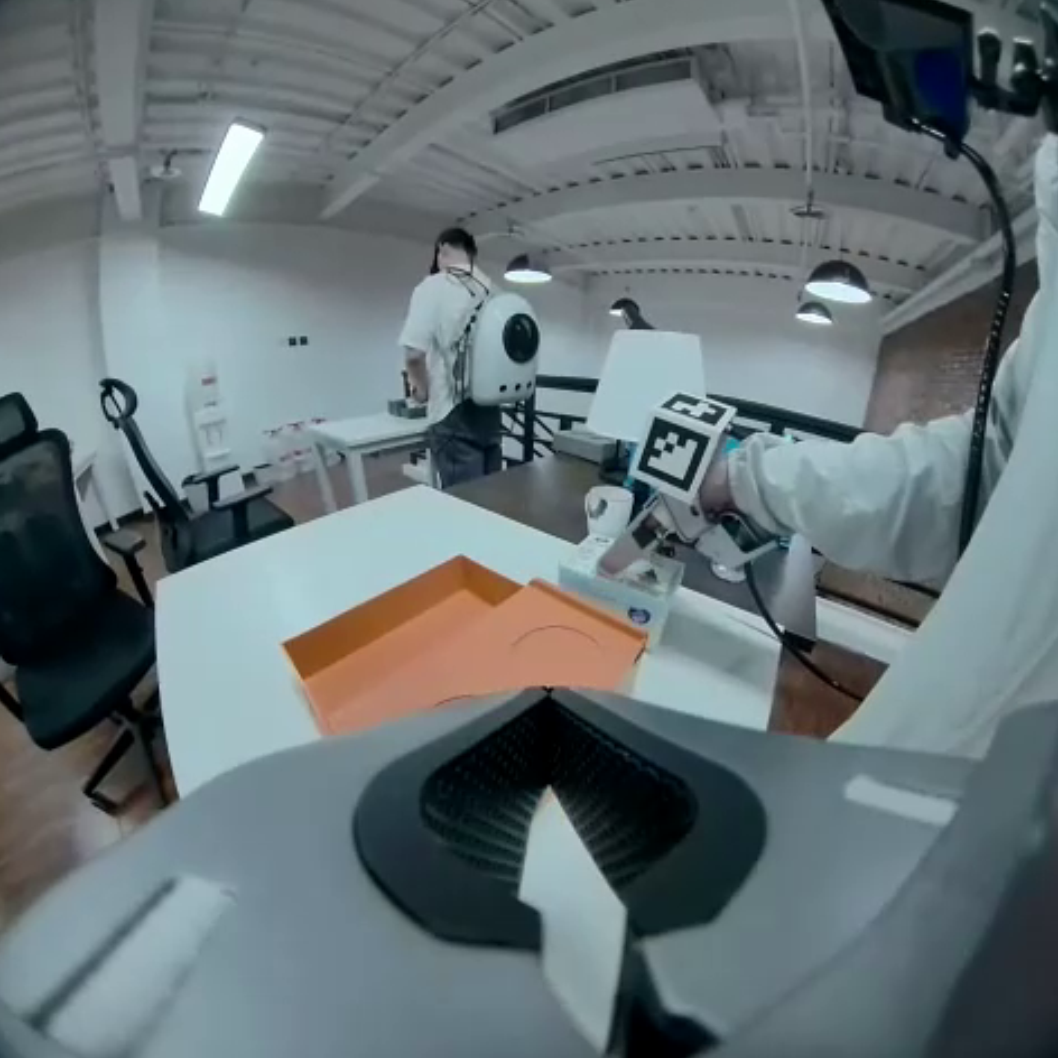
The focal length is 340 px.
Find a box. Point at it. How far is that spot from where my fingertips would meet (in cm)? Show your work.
Where the fingertips would meet: at (551, 689), depth ≈ 11.0 cm
Box: at (642, 595), depth ≈ 34.7 cm
Forward = object depth − fingertip depth = 34.7 − 11.0 = 23.7 cm
Right of the fingertips ≈ 11.4 cm
Down from the fingertips ≈ 1.2 cm
Total distance = √(forward² + right² + down²) = √(23.7² + 11.4² + 1.2²) = 26.3 cm
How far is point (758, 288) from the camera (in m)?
3.030
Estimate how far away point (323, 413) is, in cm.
266.1
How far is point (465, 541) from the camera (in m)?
0.577
